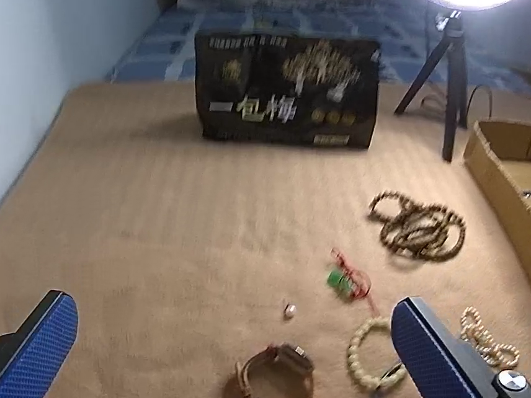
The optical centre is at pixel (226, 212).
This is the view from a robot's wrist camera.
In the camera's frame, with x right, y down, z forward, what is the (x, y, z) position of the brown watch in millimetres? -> (34, 149, 267)
